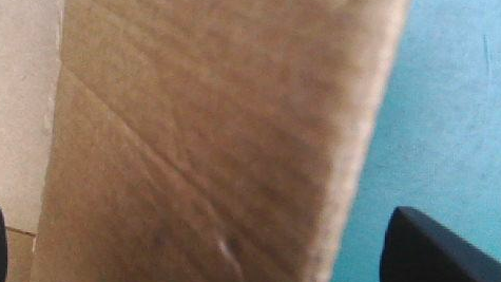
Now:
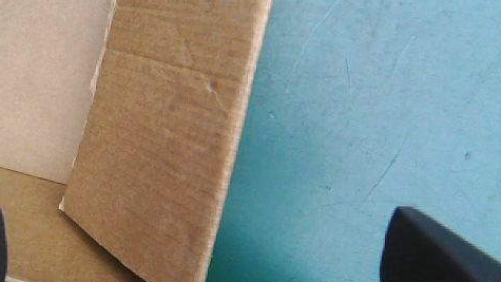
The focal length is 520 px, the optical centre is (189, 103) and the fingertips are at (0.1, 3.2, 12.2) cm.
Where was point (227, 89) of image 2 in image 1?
[265, 280]
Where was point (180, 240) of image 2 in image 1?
out of view
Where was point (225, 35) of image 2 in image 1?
[255, 140]
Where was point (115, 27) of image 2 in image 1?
[67, 30]
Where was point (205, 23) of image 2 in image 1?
[209, 89]
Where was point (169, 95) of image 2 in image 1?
[152, 215]
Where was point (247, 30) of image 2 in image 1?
[311, 151]
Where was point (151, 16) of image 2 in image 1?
[115, 29]
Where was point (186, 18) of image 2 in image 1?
[172, 59]
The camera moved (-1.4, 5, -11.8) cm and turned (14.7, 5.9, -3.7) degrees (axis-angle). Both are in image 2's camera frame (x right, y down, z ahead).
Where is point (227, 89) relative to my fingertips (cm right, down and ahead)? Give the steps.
Same point in image 1: (265, 280)
Lens distortion: small
Corrected for the turn = (265, 280) rotated by (-14.7, -5.9, 3.7) degrees = (200, 448)
Shift in y = 448 − 89 = 359 px
Pixels from centre = 448 − 103 = 345 px
Depth = (focal length × move down − pixels from centre × move ahead) / shift = (520 × 5 − 345 × (-11.8)) / 359 = (2600 − (-4071)) / 359 = 6671 / 359 = 18.6 cm
Right of the camera = (x − centre x) × depth / focal length = (227 − 189) × 18.6 / 520 = 1.4 cm
Down from the camera = (y − centre y) × depth / focal length = (89 − 103) × 18.6 / 520 = -0.5 cm
From the fingertips = (right, down, depth) − fingertips = (1.4, -0.5, 18.6) − (0.1, 3.2, 12.2) = (1.3, -3.7, 6.4) cm
Would the fingertips close on that exact spot? no
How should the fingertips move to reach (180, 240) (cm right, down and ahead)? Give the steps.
Same point in image 1: out of view, so can't triangulate
Estimated depth ≈ 18.9 cm
Right of the camera = (x − centre x) × depth / focal length = (180 − 189) × 18.9 / 520 = -0.3 cm
Down from the camera = (y − centre y) × depth / focal length = (240 − 103) × 18.9 / 520 = 5.0 cm
From the fingertips = (right, down, depth) − fingertips = (-0.3, 5.0, 18.9) − (0.1, 3.2, 12.2) = (-0.4, 1.8, 6.7) cm
Would the fingertips close on that exact spot? no
